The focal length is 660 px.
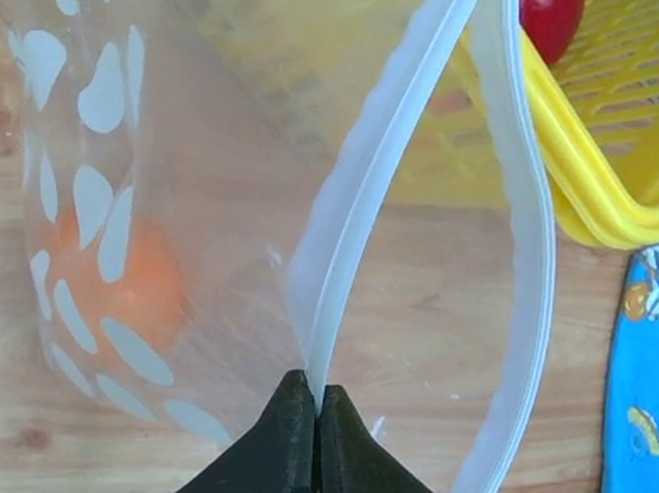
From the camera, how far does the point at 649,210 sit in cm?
21.2

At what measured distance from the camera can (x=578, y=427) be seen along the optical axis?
1.670 ft

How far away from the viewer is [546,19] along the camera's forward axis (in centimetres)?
35.0

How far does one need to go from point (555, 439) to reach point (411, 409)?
133 millimetres

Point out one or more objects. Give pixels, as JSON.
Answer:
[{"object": "zip-top bag", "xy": [108, 240]}]

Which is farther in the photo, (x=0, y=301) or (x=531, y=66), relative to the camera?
(x=0, y=301)

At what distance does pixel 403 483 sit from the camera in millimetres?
85

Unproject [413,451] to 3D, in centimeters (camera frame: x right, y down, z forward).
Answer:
(5.8, 14.3, 44.9)

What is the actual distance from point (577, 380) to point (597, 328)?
0.045m

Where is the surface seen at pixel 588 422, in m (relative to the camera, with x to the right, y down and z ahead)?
(0.206, 0.140, 0.513)

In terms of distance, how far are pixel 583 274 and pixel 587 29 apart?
0.646 feet

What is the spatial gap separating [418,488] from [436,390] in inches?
15.11

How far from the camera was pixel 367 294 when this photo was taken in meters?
0.443

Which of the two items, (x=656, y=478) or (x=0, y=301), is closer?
(x=0, y=301)

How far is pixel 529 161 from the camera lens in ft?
0.534

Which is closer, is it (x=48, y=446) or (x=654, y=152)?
(x=654, y=152)

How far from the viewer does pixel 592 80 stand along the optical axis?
338 mm

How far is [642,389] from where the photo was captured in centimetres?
53.0
